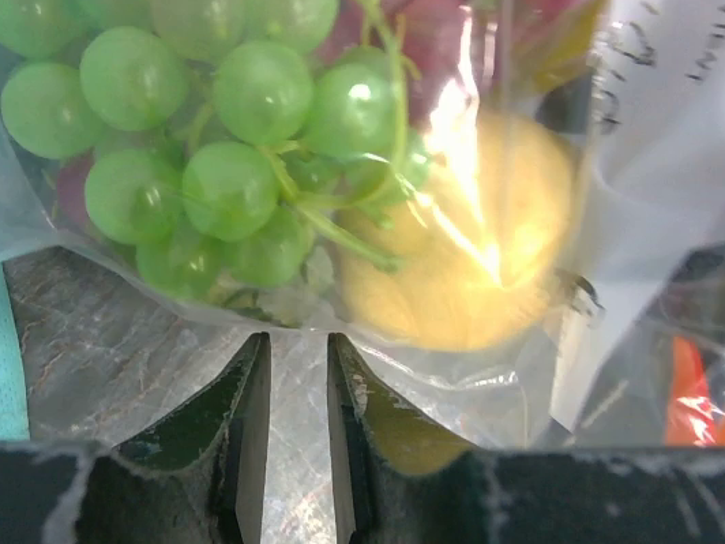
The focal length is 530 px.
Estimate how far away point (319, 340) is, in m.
0.193
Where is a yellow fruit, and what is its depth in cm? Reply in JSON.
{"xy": [480, 236], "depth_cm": 11.7}
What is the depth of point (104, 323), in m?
0.154
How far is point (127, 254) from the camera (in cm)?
10.5
